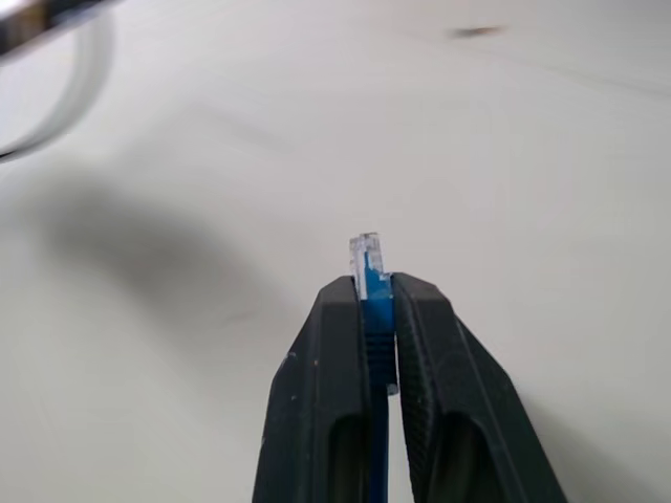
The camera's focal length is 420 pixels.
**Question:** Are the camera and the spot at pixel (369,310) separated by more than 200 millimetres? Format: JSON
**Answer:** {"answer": false}

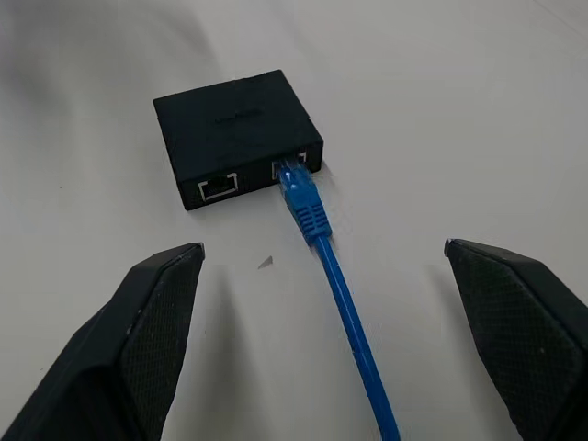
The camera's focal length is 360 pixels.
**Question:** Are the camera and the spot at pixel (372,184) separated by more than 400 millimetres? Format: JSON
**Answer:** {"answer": false}

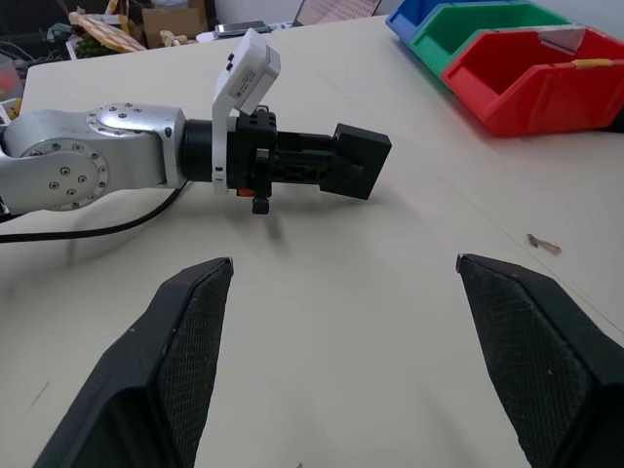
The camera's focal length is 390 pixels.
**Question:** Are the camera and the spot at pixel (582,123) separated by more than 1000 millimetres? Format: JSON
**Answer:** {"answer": false}

